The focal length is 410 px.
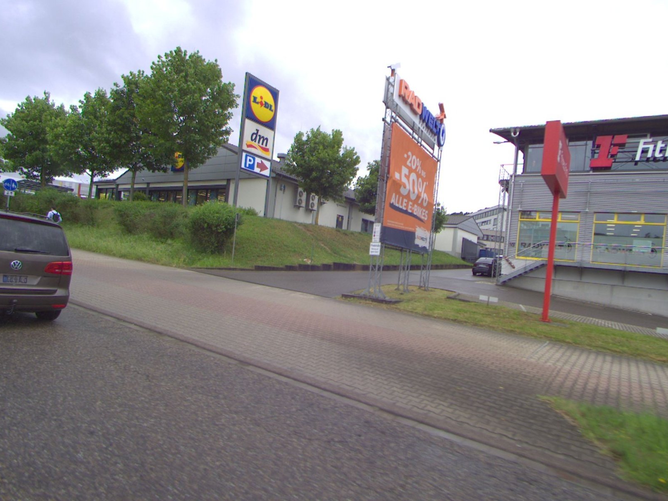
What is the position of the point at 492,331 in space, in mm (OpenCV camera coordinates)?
(3981, 1957, 10065)

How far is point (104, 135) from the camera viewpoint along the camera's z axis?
3198 cm

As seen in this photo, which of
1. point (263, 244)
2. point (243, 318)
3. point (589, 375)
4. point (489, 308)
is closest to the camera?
point (589, 375)

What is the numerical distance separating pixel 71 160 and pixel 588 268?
4135 centimetres

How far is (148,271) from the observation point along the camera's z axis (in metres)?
15.7

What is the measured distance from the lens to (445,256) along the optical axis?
44107 millimetres

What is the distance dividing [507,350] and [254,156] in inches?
889

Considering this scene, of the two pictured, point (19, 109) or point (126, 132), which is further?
point (19, 109)

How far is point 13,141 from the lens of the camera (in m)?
42.3

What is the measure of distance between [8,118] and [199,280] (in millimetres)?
41852

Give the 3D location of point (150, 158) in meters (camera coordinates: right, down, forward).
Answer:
(-15.02, -7.25, 35.01)

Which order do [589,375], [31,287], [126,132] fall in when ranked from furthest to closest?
[126,132]
[589,375]
[31,287]

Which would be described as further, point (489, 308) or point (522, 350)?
point (489, 308)

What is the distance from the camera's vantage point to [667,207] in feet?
69.1

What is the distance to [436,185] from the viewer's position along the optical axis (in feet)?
58.1

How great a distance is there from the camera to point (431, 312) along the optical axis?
11.6 meters

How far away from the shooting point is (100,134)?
31.7 meters

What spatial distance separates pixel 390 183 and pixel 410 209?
2.19 m

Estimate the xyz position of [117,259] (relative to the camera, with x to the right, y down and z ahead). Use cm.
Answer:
(-1008, 41, 1988)

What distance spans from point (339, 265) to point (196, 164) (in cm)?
1404

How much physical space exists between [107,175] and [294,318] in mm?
36516

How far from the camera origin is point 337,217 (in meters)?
39.7

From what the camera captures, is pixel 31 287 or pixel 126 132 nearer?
pixel 31 287
